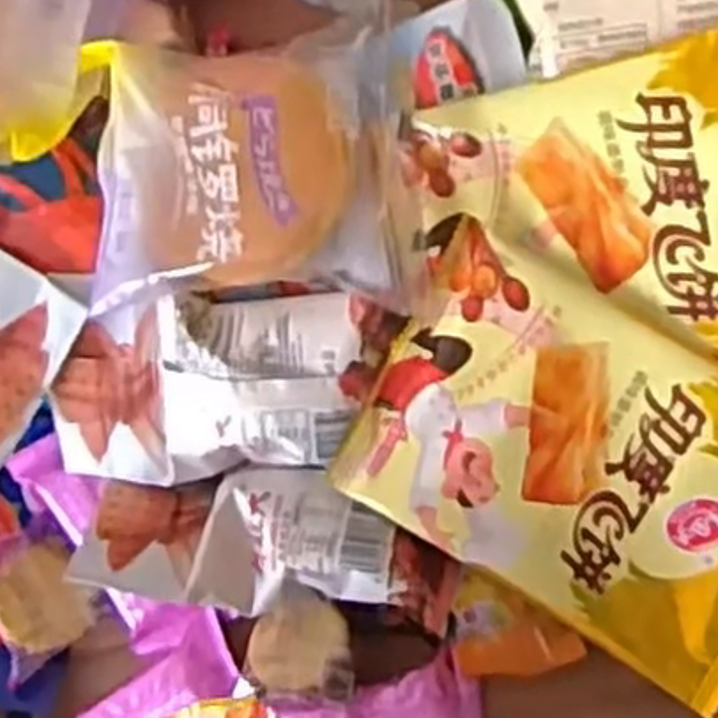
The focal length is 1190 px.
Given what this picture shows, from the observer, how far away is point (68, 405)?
443mm

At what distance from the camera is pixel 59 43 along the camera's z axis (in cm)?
43.1

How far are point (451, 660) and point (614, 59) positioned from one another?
217 millimetres

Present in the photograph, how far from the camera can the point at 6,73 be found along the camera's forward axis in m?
0.427

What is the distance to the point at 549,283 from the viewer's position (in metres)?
0.394

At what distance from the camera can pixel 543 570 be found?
394 mm

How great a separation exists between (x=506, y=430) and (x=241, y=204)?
0.113m

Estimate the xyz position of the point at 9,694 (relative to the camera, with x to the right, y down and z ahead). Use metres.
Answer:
(-0.138, 0.133, 0.469)

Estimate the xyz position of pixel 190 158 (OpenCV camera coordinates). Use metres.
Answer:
(-0.053, -0.062, 0.388)

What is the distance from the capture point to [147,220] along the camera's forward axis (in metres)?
0.400

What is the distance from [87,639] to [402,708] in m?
0.133

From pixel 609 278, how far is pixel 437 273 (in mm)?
57

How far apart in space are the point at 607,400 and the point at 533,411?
0.98 inches

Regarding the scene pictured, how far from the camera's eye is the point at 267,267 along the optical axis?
399 mm

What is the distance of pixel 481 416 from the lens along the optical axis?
0.399 meters

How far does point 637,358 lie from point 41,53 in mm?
229

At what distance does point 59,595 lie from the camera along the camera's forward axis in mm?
461

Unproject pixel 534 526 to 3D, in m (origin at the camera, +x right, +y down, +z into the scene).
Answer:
(0.060, 0.057, 0.396)
